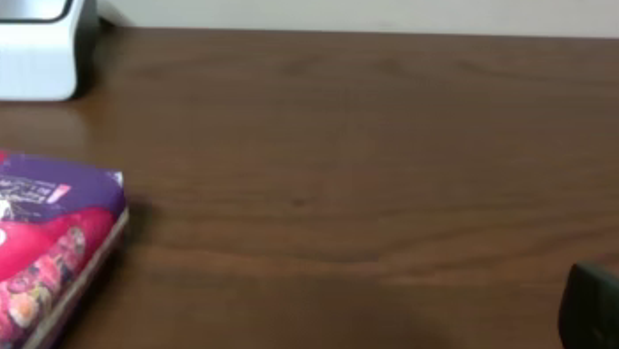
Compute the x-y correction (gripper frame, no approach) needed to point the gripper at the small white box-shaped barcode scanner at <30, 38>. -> Left by 18.6 centimetres and down by 6.2 centimetres
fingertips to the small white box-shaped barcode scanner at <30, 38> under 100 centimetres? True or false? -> True
